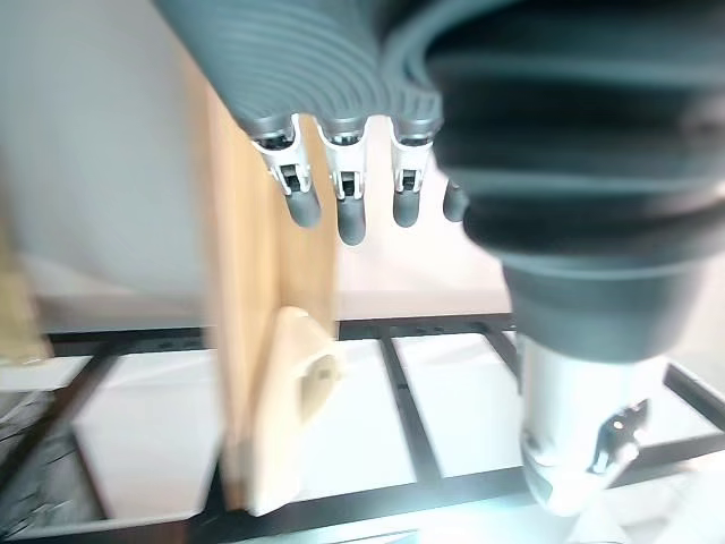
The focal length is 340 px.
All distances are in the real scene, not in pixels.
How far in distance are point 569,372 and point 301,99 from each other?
0.075 m

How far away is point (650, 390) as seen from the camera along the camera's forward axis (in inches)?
2.29

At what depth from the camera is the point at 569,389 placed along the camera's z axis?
0.212 feet

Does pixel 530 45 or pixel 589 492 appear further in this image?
pixel 589 492

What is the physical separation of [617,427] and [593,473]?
2.3cm

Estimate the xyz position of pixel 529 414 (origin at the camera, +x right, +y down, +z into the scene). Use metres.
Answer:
(0.036, 0.030, 0.076)

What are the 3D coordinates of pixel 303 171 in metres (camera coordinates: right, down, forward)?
(-0.028, -0.045, 0.142)

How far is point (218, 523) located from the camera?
0.230m

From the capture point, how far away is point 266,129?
99mm

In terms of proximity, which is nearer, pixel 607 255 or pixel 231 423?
pixel 607 255

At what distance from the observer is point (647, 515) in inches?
11.09

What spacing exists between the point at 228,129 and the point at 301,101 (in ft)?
0.307

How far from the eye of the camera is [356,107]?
0.075m

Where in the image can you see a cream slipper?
(289, 409)

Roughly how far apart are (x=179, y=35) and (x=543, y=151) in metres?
0.062

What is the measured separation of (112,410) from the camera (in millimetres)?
316

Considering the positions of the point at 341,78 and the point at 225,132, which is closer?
the point at 341,78

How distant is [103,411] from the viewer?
313 mm
